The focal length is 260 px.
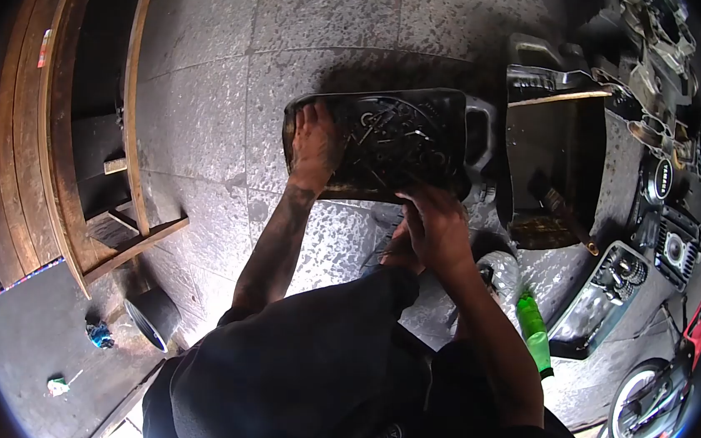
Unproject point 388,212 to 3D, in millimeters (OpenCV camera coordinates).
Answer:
(71, -12, 486)

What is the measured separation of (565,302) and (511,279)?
0.210 metres

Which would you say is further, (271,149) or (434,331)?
(434,331)

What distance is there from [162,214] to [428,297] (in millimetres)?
821

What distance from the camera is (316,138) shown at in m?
0.342

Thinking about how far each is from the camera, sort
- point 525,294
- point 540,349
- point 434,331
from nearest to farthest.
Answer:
point 540,349
point 525,294
point 434,331

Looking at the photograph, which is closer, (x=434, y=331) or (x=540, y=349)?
(x=540, y=349)

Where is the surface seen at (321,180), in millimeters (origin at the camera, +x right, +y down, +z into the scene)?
(-39, -52, 343)

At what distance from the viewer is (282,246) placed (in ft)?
1.109

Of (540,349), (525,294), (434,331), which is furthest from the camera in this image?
(434,331)

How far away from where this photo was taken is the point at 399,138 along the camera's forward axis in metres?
0.412

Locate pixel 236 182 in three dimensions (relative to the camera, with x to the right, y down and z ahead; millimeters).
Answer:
(-264, -84, 546)

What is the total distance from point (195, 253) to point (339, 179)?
54.1 centimetres

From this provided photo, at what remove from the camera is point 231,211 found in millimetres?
582

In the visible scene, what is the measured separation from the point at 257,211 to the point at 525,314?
0.624m

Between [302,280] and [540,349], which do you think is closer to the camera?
[540,349]

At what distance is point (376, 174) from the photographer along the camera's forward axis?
0.423 meters

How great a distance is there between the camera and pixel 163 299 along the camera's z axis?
89.4 cm

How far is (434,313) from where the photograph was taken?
21.42 inches

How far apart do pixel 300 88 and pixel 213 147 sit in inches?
10.28

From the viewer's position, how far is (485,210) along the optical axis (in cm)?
42.7

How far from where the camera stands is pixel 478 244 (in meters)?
0.449

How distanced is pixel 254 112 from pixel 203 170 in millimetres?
215
